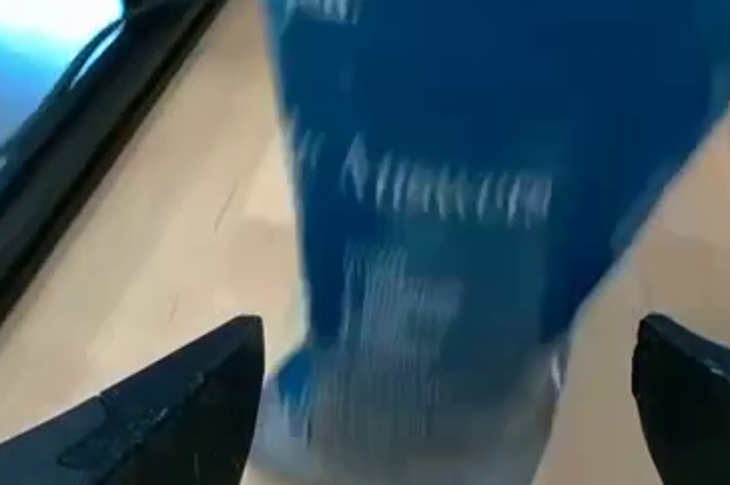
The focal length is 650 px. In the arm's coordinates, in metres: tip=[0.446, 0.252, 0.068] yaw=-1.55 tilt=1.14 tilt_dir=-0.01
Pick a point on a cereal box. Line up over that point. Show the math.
Cereal box: pixel (434, 203)
Where the gripper would land: (440, 340)
Gap right in the image ≈ -0.005 m
Gap up in the image ≈ -0.003 m
Image right, in the arm's axes = (cos(yaw), sin(yaw)) = (cos(-1.55), sin(-1.55)) = (0.021, -1.000)
Image up, in the arm's axes = (-sin(yaw), cos(yaw)) = (1.000, 0.021)
Move = gap right × image right + gap up × image up = -0.005 × (0.021, -1.000) + (-0.003) × (1.000, 0.021) = (-0.003, 0.005) m
Goal = tip + move = (0.446, 0.252) + (-0.003, 0.005) = (0.443, 0.257) m
Distance to move = √((-0.003)² + 0.005²) = 0.006 m
Already lined up (within 0.02 m)? 0.006 < 0.02, so yes
